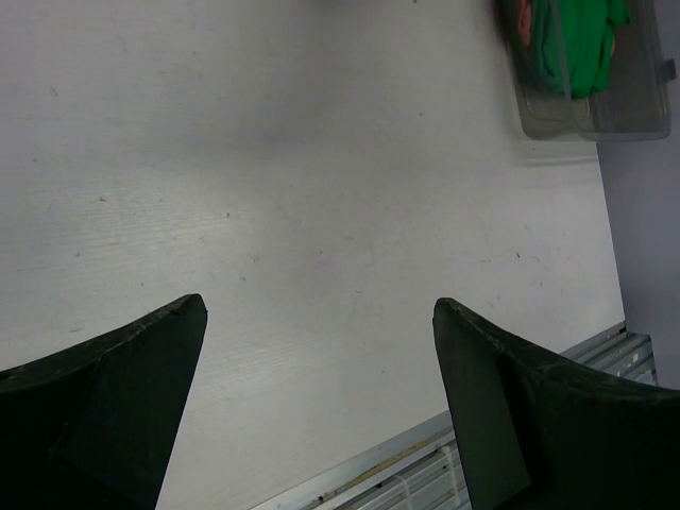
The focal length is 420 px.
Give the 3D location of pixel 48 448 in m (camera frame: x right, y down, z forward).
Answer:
(-0.048, 0.032, 0.070)

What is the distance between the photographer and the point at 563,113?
0.639 m

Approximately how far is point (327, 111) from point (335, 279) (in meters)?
0.168

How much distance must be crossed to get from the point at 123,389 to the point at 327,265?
1.019 feet

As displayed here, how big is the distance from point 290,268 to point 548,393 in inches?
12.59

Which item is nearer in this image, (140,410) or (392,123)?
(140,410)

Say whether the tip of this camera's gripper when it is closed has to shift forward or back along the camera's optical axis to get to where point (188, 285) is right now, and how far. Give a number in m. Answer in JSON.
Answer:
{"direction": "forward", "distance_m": 0.181}

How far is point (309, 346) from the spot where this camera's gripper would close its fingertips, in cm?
24.3

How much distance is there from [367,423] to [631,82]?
697 mm

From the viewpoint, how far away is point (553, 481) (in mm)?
71

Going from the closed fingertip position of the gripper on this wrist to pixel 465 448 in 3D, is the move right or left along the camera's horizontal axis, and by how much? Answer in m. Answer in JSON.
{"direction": "right", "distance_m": 0.042}

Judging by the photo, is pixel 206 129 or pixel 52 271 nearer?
pixel 52 271

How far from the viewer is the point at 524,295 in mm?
562

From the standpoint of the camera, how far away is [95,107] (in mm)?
304

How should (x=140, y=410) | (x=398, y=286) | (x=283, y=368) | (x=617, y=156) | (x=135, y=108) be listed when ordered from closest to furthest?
(x=140, y=410) < (x=135, y=108) < (x=283, y=368) < (x=398, y=286) < (x=617, y=156)

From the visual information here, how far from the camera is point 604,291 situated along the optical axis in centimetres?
68.0

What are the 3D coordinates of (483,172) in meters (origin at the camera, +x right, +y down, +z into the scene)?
(0.196, -0.111, 0.536)

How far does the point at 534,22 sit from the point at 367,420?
0.546 meters

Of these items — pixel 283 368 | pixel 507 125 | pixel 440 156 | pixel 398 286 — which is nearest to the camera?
pixel 283 368

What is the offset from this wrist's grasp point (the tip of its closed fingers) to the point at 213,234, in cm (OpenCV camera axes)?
(-9.3, -3.7, 19.5)

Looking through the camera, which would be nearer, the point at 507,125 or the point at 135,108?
the point at 135,108

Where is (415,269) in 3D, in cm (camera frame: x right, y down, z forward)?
(9.2, 1.1, 46.0)

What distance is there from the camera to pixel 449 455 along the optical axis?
47.2 centimetres

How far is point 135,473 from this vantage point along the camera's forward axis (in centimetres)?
10.0

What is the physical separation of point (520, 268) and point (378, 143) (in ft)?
0.891

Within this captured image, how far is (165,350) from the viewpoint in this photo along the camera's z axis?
0.116m

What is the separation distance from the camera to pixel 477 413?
10.4 centimetres
